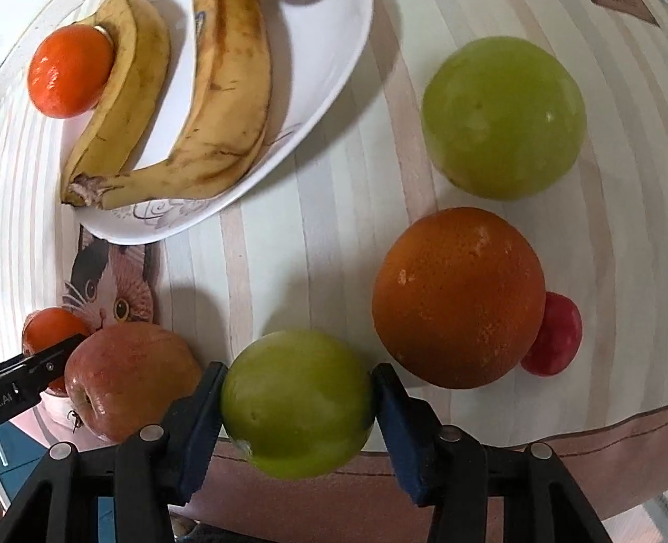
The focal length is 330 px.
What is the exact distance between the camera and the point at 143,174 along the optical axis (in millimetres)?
94

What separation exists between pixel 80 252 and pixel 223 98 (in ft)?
0.570

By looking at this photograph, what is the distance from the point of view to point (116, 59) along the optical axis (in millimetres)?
127

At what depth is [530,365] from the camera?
105 mm

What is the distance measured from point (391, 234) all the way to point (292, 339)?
0.193ft

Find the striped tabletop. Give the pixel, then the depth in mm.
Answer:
(312, 245), 140 mm

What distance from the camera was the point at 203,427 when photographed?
79 millimetres

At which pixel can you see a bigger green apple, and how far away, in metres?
[505,118], 0.081 metres

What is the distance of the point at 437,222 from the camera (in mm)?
94

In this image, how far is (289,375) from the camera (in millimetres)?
93

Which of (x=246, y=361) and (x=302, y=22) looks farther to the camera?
(x=302, y=22)

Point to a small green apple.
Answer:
(297, 403)

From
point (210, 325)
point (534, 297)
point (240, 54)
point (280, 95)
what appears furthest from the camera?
point (210, 325)

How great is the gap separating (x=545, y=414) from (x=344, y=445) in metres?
0.096

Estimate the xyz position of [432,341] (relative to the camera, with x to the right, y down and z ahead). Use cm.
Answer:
(2.9, 2.0, 8.9)

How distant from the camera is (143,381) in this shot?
11.2 centimetres

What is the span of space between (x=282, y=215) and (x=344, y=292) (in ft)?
0.143

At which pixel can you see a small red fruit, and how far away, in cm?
[560, 335], 9.5 cm

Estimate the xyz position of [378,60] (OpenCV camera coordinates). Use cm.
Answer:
(2.4, -10.0, 13.1)

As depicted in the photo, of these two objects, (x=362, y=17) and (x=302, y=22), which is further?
(x=302, y=22)

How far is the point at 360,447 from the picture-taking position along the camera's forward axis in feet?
0.325
